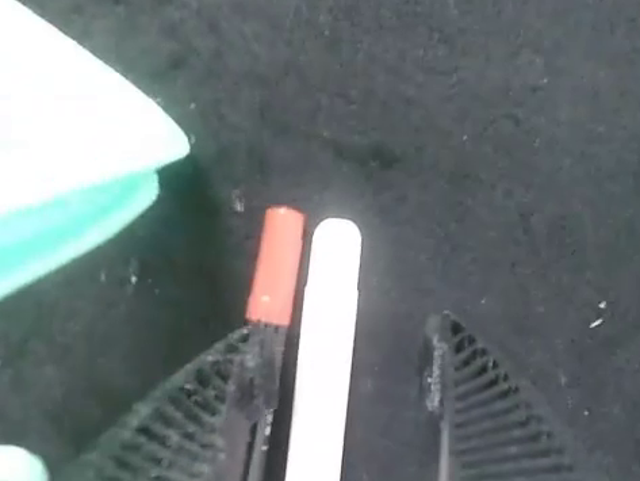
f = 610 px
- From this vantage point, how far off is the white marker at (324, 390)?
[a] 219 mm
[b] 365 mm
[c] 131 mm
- [c]
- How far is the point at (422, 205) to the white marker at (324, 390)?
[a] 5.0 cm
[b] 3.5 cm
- [a]
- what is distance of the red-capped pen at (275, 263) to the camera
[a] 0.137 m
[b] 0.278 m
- [a]
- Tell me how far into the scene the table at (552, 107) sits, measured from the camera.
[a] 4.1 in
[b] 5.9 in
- [b]
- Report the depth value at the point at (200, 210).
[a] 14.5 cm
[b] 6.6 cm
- [a]
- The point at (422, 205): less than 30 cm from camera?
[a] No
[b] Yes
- [b]
